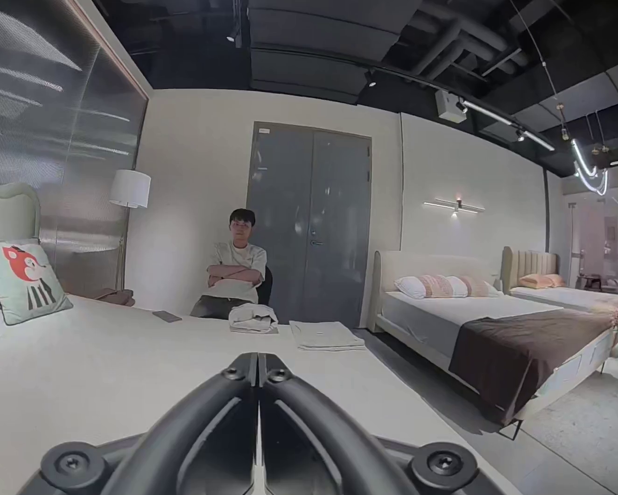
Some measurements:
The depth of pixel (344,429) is 2.5 inches.
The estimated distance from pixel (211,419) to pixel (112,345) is 37.7 inches.
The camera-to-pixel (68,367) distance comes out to 19.0 inches.
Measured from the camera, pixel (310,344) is 40.9 inches away.
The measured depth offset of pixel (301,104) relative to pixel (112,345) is 86.5 inches.
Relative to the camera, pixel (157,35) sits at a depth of 95.0 inches.
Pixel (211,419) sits 2.5 inches from the camera.
